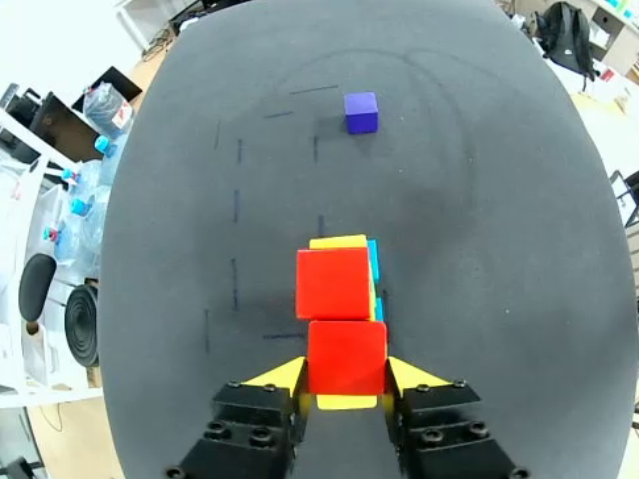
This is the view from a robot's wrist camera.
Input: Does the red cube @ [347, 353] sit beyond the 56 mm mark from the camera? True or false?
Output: True.
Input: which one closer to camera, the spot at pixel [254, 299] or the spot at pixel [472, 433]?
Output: The spot at pixel [472, 433].
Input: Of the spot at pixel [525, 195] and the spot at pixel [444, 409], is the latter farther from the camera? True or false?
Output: False.
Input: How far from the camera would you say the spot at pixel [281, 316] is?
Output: 229 mm.
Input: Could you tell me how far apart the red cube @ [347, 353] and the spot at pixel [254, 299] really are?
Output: 155 mm.
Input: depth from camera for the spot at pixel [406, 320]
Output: 211 mm.
